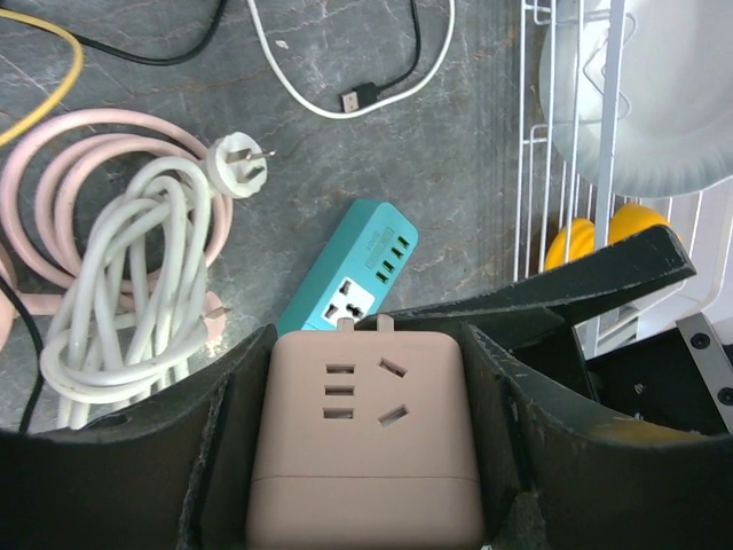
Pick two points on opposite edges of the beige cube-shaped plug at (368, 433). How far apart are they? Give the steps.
Real size ≈ 5.2 cm
Edge pixels: (260, 433), (471, 433)
Size in the image = 471 − 260 = 211 px
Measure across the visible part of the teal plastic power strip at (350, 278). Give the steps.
Real size ≈ 5.7 cm
Edge pixels: (319, 258), (383, 300)
Size in the image = √((383 − 319)² + (300 − 258)²) = 77 px
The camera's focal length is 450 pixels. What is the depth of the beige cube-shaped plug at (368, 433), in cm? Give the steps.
Depth = focal length × real size / size in the image = 450 × 5.2 / 211 = 11.1 cm
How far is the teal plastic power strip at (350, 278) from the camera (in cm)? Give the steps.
Depth = focal length × real size / size in the image = 450 × 5.7 / 77 = 33.3 cm
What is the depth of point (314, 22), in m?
0.291
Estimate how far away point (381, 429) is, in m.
0.110
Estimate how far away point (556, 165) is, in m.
0.485
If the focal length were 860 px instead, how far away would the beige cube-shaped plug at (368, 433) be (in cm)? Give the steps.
Depth = focal length × real size / size in the image = 860 × 5.2 / 211 = 21.2 cm
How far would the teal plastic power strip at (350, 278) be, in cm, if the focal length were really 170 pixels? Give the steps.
Depth = focal length × real size / size in the image = 170 × 5.7 / 77 = 12.6 cm
